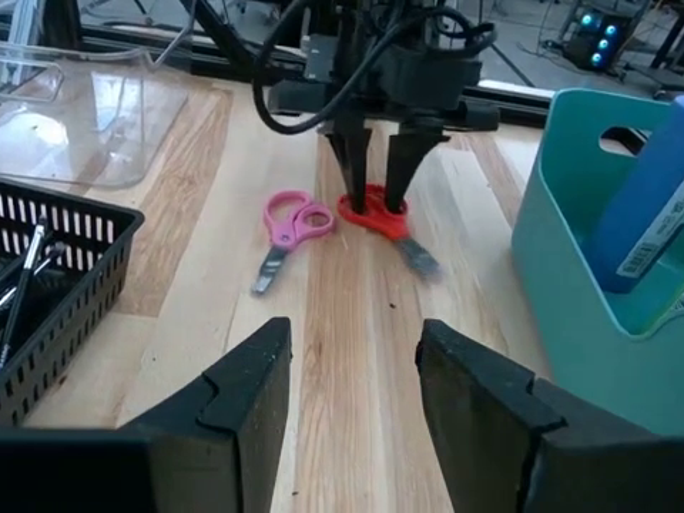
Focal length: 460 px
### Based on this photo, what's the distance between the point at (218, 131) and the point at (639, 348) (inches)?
15.6

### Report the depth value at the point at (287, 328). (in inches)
3.8

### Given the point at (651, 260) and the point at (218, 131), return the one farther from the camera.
point at (218, 131)

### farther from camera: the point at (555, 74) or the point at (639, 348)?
point at (555, 74)

